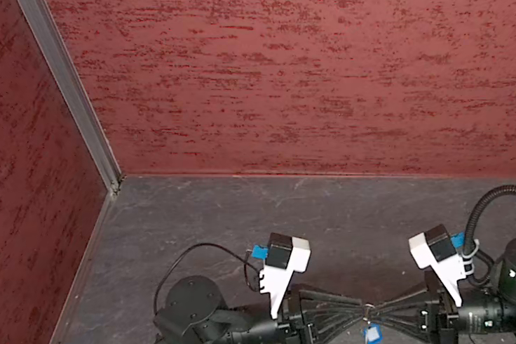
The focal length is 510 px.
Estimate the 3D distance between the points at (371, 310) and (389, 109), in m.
0.601
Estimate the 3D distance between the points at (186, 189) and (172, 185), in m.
0.037
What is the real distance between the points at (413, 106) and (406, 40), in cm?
15.9
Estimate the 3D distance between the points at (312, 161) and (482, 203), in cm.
74.9
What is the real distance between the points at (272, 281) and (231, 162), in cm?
71.8
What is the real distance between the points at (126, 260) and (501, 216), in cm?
84.8
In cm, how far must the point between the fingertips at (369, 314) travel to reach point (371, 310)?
0.8
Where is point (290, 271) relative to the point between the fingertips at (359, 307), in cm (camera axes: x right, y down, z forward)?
-8.0, -4.9, -5.4
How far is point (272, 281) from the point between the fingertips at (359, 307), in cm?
11.9
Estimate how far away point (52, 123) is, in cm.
101.5
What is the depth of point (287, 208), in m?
1.184
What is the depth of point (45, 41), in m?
0.965
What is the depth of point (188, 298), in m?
0.538
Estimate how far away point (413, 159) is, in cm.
123.2
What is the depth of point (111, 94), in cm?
109.3
